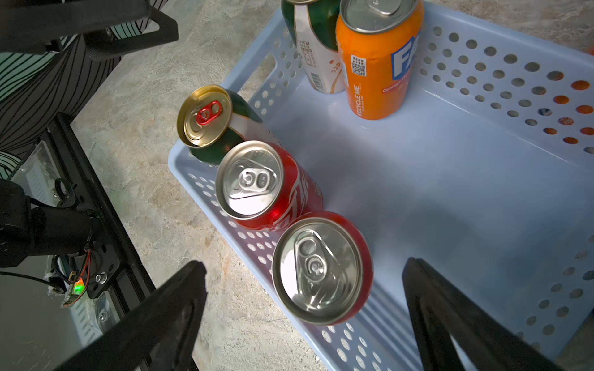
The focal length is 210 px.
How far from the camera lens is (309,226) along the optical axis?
13.4cm

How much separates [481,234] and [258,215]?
20.3 centimetres

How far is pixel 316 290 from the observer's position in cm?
12.1

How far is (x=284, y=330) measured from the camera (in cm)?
22.5

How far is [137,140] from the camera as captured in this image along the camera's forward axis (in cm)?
38.5

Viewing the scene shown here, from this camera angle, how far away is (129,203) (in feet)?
1.138

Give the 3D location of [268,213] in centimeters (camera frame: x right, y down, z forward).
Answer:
(-2.2, 1.9, 14.5)

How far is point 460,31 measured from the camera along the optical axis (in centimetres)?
17.4

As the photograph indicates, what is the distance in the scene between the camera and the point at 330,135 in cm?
26.5

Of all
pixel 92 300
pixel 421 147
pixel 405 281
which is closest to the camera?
pixel 405 281

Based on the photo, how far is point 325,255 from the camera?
4.97 inches

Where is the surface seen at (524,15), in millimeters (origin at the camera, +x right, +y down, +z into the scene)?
(260, -182, 241)

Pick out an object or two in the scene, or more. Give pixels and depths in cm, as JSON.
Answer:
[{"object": "red can", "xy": [321, 270], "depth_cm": 12.4}]

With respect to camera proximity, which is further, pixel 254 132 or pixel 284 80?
pixel 284 80

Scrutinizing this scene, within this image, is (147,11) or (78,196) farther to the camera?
(78,196)

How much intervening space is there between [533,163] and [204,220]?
1.217 ft

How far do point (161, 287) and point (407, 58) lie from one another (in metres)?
0.218

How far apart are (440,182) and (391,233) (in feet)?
0.226
